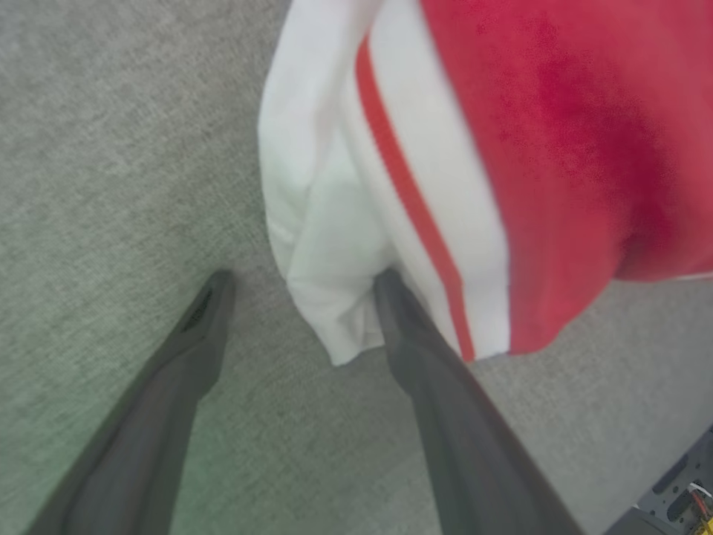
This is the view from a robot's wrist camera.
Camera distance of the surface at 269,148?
0.084 metres.
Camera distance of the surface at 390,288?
0.093 metres.
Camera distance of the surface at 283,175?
0.084 metres.
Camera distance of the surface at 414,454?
0.113 metres.
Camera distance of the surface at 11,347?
0.076 metres.
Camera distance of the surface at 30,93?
0.072 metres.
